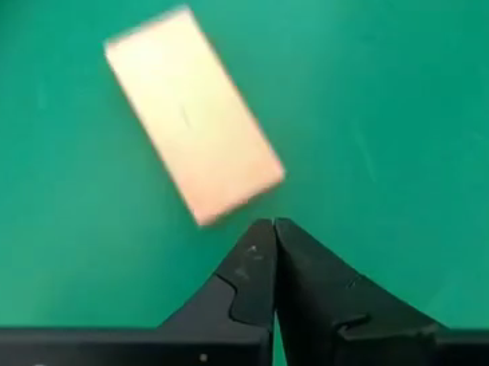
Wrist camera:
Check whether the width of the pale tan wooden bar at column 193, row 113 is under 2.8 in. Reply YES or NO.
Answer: YES
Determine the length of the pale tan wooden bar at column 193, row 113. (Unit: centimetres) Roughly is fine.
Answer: approximately 6 cm
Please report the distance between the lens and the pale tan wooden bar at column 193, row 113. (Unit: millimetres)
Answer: approximately 130 mm
